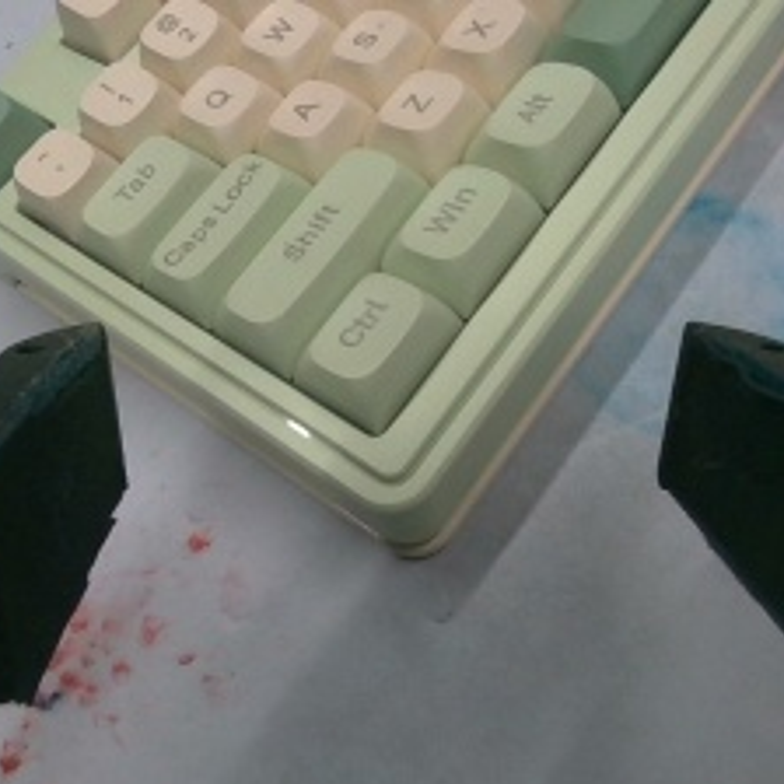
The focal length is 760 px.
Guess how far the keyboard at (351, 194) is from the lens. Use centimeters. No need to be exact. 13
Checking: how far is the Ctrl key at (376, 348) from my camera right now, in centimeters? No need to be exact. 11
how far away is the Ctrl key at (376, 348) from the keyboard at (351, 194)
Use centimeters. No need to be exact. 3
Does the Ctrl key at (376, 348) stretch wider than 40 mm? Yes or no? no
